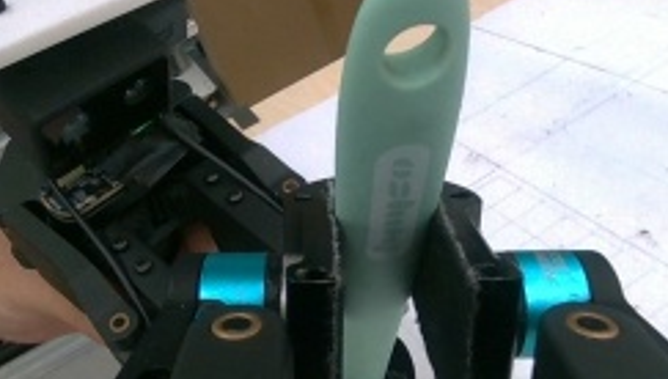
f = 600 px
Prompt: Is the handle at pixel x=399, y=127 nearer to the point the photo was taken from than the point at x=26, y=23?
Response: Yes

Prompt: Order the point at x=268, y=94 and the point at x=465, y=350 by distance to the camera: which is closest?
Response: The point at x=465, y=350

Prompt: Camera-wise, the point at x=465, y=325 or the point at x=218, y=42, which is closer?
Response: The point at x=465, y=325

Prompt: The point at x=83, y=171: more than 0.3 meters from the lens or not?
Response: No

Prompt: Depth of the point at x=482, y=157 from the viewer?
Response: Around 0.421 meters

